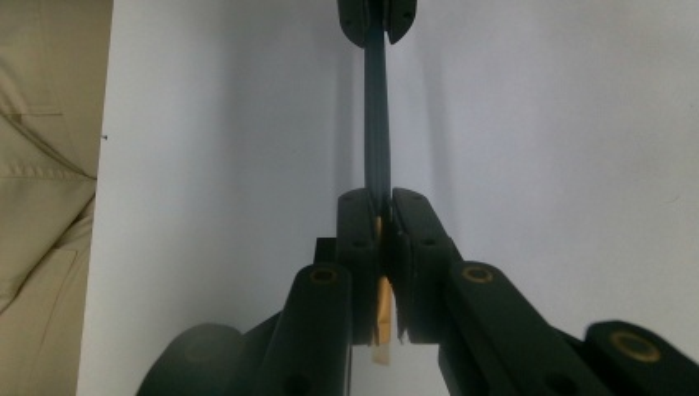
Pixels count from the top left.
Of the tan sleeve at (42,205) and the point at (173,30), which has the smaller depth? the point at (173,30)
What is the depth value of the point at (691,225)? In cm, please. 15.7 cm
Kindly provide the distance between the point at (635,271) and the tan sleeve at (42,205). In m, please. 0.364 m
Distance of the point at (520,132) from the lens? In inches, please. 6.4 in
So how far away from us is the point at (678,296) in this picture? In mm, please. 156 mm
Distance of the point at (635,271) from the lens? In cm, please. 15.7 cm
